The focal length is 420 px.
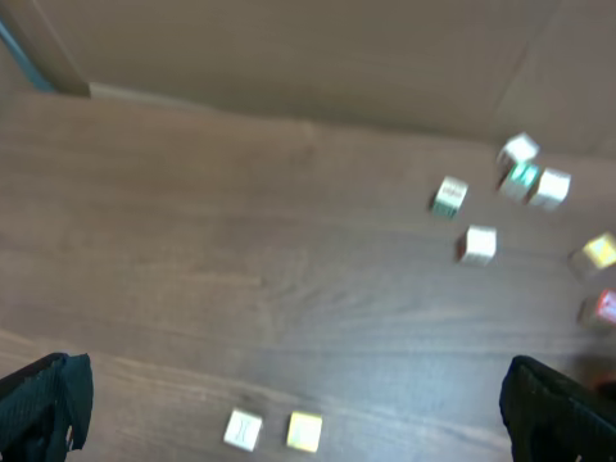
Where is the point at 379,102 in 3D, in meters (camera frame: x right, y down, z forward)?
(0.097, -0.177, 0.579)

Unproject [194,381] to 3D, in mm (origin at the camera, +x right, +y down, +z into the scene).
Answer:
(-125, 165, 447)

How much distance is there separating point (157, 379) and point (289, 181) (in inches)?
11.61

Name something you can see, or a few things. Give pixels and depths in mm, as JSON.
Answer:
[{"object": "cardboard wall", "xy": [256, 53], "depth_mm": 551}]

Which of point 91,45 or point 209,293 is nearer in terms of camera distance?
point 209,293

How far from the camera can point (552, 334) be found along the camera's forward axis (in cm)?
47.2

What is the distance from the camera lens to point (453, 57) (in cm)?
49.6

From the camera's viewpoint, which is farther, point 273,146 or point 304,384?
point 273,146

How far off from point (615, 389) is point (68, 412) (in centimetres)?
45.8

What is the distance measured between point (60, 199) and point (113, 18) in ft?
0.86

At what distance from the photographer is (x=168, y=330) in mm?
473

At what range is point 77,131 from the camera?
0.61 m

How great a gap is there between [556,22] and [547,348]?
341 millimetres

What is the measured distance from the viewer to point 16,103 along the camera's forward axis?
644mm

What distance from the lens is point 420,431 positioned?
427mm

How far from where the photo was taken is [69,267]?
510mm

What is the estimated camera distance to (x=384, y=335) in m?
0.47

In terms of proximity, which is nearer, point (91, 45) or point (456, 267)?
point (456, 267)
